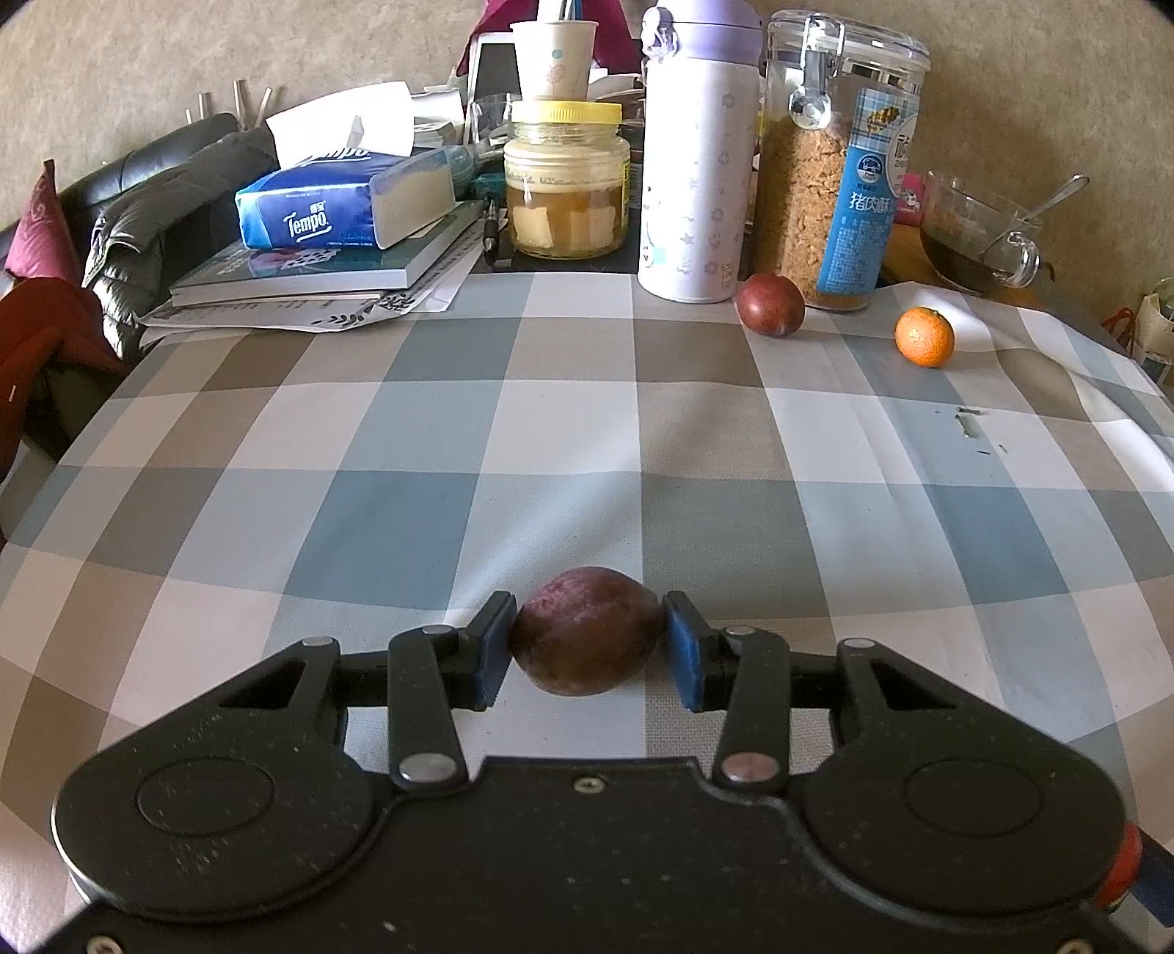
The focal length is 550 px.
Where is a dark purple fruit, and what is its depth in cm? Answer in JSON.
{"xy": [585, 632], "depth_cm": 12.6}
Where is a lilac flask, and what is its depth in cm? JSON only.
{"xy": [696, 153], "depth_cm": 25.6}
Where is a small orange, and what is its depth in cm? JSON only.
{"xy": [925, 337], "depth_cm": 26.6}
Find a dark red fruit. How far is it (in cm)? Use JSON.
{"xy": [770, 305], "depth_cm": 27.3}
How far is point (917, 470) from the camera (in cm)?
21.8
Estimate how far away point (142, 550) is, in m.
0.179
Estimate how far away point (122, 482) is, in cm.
20.8
